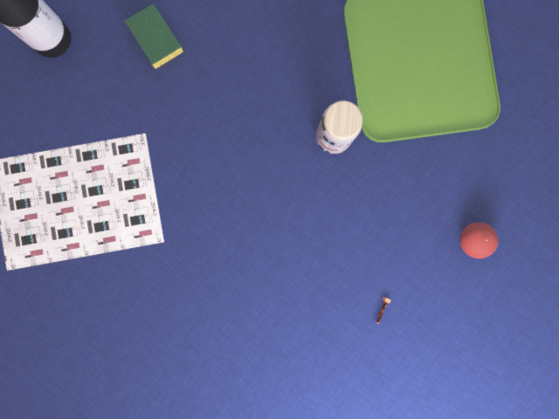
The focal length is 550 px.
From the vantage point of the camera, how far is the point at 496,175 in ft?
3.483

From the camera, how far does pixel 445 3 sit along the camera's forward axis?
3.537ft

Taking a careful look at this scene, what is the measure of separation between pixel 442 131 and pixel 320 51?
0.280 metres

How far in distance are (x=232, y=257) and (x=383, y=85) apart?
0.437m

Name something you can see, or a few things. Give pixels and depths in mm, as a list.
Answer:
- jar (339, 127): 916 mm
- sponge (154, 36): 1038 mm

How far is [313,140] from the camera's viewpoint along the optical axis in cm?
106.1

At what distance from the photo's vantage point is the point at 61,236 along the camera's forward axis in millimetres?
1043

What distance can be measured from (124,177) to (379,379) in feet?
2.005

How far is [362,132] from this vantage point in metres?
1.063

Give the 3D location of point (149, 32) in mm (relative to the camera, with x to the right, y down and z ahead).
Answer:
(-243, -331, 1038)

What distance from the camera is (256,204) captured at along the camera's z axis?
105.2 centimetres

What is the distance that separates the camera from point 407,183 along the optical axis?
41.67 inches

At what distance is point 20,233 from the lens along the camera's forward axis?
3.419 ft

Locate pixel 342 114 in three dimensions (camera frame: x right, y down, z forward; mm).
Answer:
(105, -157, 917)

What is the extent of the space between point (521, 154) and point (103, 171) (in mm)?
800
